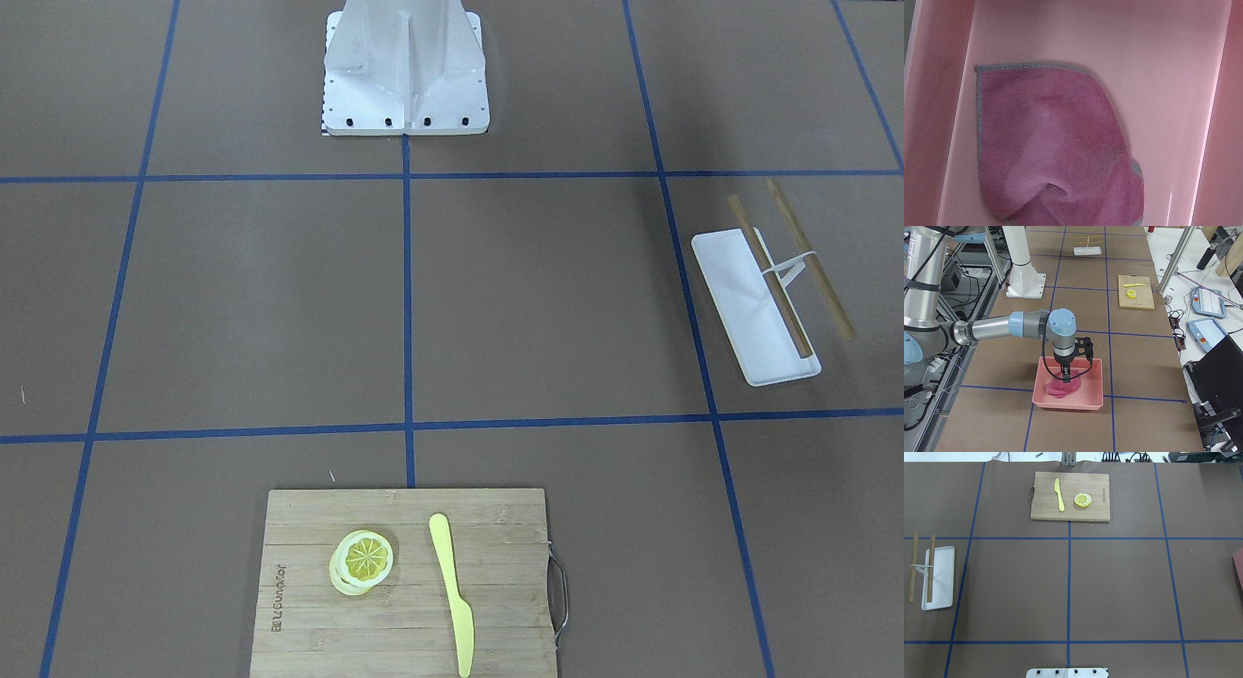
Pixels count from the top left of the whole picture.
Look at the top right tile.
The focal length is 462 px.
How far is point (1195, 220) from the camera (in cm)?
40.7
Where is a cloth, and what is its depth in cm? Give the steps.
Pixel: (1057, 170)
Opposite edges: (978, 174), (1140, 171)
Span in the image = √((1140 - 978)² + (174 - 171)²) = 162 px
True span ≈ 14.2 cm
Distance from the camera = focal length · true span / span in the image = 462 · 14.2 / 162 = 40.5 cm
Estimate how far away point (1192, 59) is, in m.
0.410
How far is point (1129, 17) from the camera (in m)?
0.409
